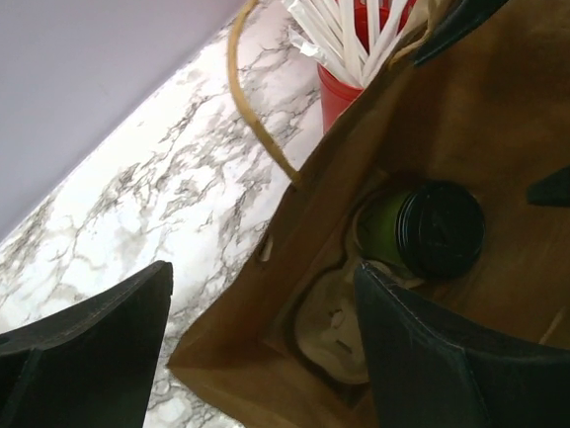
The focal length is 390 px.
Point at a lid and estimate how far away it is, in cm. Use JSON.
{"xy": [441, 227], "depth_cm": 32.3}
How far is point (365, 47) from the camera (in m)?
0.44
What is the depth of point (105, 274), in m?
0.52
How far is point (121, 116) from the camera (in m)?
0.59
